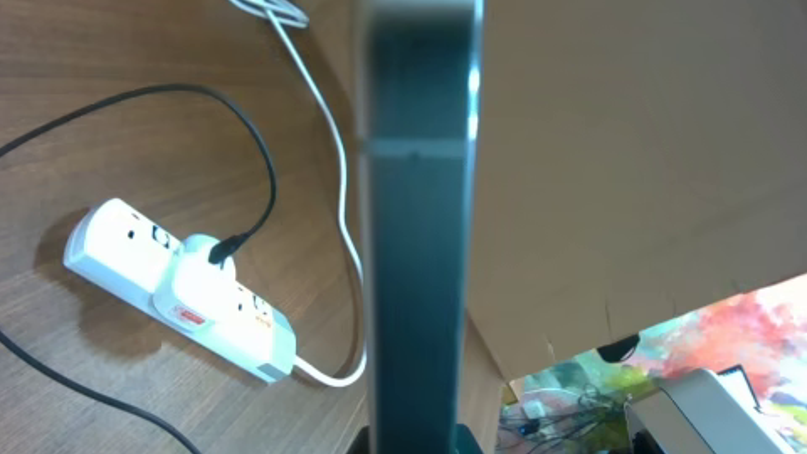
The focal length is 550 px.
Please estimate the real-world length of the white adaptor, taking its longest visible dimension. 20 centimeters
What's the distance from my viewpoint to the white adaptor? 39 centimeters
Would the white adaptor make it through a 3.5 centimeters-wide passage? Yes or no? no
